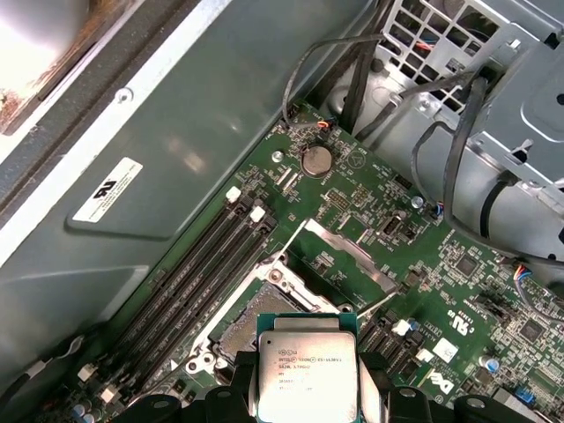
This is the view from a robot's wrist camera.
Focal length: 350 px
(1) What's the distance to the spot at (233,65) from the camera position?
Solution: Approximately 14.6 centimetres.
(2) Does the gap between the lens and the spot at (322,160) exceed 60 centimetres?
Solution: No
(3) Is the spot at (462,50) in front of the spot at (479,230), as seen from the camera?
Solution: Yes
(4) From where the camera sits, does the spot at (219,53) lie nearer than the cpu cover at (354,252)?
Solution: Yes
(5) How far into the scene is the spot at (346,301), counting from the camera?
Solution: Its depth is about 23.3 centimetres.
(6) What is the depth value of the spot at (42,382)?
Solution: Roughly 21.3 centimetres.
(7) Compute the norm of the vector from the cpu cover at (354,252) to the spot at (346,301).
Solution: My estimate is 3.3 centimetres.
